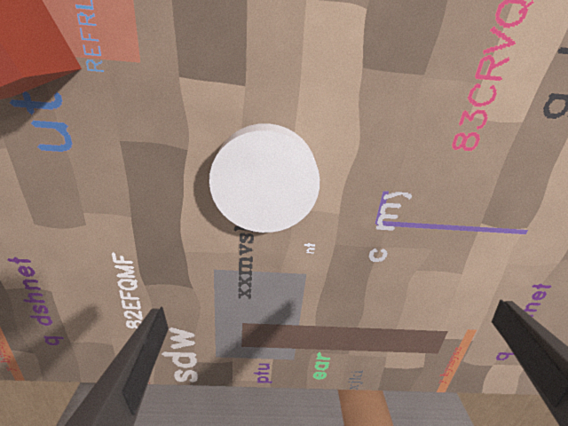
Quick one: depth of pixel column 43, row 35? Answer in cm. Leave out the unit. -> 11.4
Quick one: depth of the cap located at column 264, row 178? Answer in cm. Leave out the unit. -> 14.0
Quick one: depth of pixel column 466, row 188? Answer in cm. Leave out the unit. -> 15.9
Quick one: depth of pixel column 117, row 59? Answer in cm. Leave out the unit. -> 12.8
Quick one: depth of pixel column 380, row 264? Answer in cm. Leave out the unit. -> 18.0
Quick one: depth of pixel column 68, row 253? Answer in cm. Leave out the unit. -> 17.1
